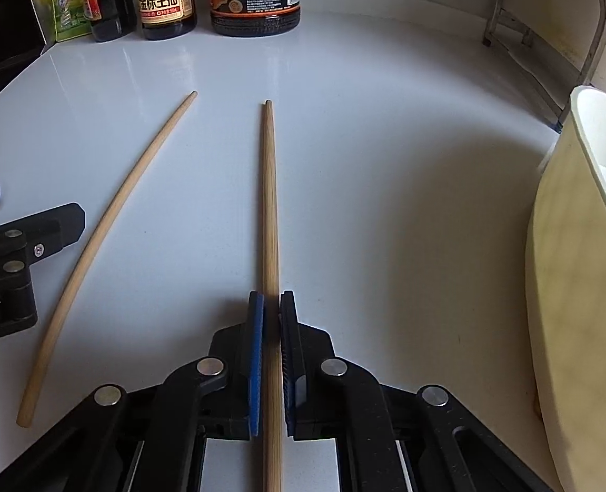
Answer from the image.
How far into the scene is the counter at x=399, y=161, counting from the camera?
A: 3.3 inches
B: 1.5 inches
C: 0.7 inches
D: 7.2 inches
D
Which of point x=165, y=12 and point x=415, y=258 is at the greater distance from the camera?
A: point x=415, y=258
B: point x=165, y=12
B
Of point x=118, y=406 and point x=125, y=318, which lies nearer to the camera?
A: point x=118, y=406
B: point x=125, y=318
A
